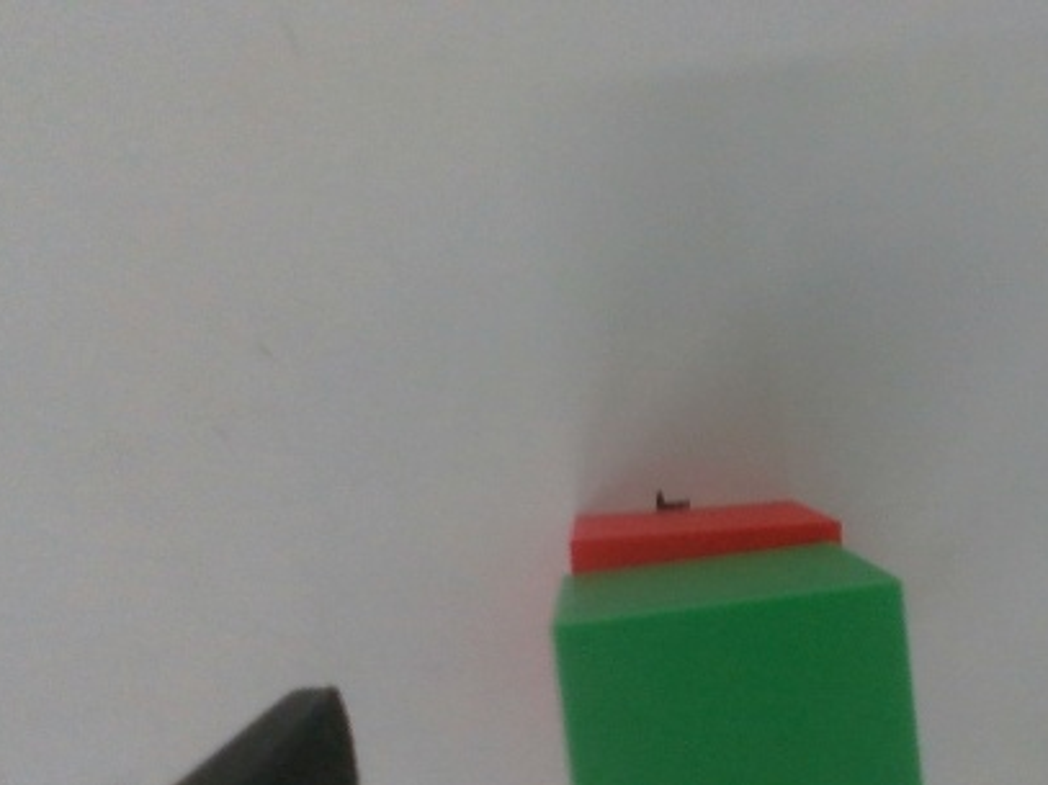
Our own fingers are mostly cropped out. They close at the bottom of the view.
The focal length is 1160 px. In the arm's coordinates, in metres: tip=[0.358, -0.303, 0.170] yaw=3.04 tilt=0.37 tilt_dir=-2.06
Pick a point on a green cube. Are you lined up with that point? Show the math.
Green cube: pixel (732, 655)
Going straight down, the gripper lands at: (691, 714)
Offset right in the picture ≈ 0.005 m
Offset up in the picture ≈ 0.008 m
Picture right, in the arm's axes = (cos(yaw), sin(yaw)) = (cos(3.04), sin(3.04)) = (-0.995, 0.101)
Picture up, in the arm's axes = (-sin(yaw), cos(yaw)) = (-0.101, -0.995)
Move = offset right · picture right + offset up · picture up = 0.005 · (-0.995, 0.101) + 0.008 · (-0.101, -0.995) = (-0.006, -0.007) m
New position = tip + move = (0.358, -0.303) + (-0.006, -0.007) = (0.352, -0.310) m
Length of the move = √((-0.006)² + (-0.007)²) = 0.009 m
Lined up (within 0.02 m)? 0.009 < 0.02, so yes
